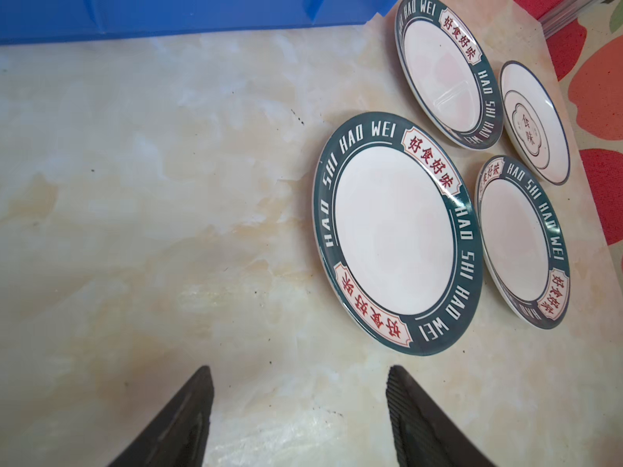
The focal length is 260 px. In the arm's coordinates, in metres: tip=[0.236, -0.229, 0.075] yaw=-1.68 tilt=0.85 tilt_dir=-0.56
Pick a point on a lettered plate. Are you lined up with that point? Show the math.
Lettered plate: at (394, 218)
Going straight down, the gripper lands at: (249, 353)
Gap right in the image ≈ 0.124 m
Gap up in the image ≈ 0.093 m
Image right, in the arm's axes = (cos(yaw), sin(yaw)) = (cos(-1.68), sin(-1.68)) = (-0.109, -0.994)
Image up, in the arm's axes = (-sin(yaw), cos(yaw)) = (0.994, -0.109)
Move = gap right * image right + gap up * image up = 0.124 * (-0.109, -0.994) + 0.093 * (0.994, -0.109) = (0.079, -0.133) m
Target = tip + move = (0.236, -0.229) + (0.079, -0.133) = (0.315, -0.362) m
Length of the move = sqrt(0.079^2 + (-0.133)^2) = 0.155 m
Lined up (within 0.02 m)? 0.155 >= 0.02, so no
